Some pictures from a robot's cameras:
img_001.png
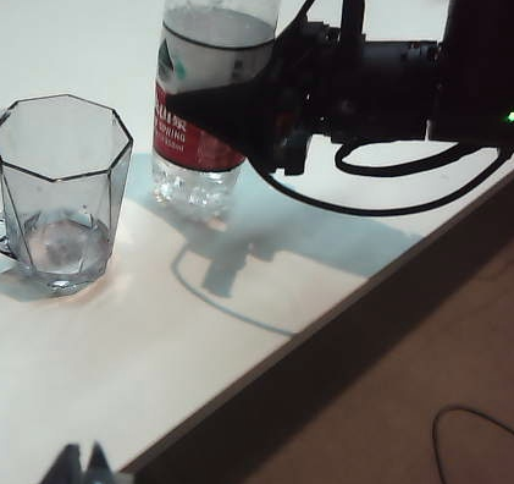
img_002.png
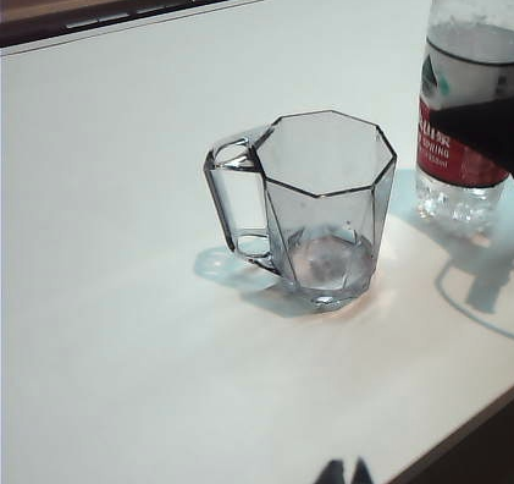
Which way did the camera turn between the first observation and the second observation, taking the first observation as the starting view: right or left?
left

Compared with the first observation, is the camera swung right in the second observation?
no

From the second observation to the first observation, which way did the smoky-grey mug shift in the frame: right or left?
left

